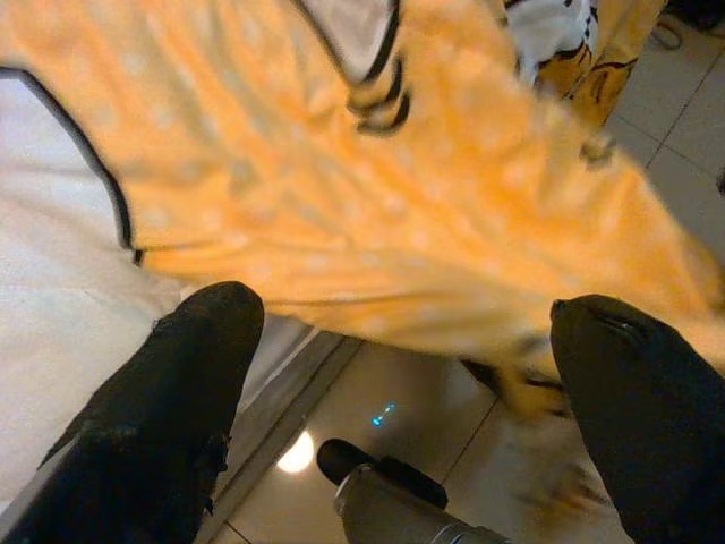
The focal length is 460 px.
[request] In this picture, how far from the camera is the tiled floor at (667, 102)? Give it in metres. No need to be exact.
[reply] ~1.00 metres
[request] Which is closest to the camera between pixel (427, 252) and pixel (436, 526)?
[reply] pixel (427, 252)
[request] Pixel (99, 405) and pixel (357, 107): which of them is farther from the lens?
[reply] pixel (357, 107)
[request] I'm checking: pixel (181, 94) further than 0.2 metres from the camera? Return a boolean.
[reply] true
[request] what depth is pixel (185, 45) at
Give it in metres. No need to be exact.
[reply] ~0.26 metres
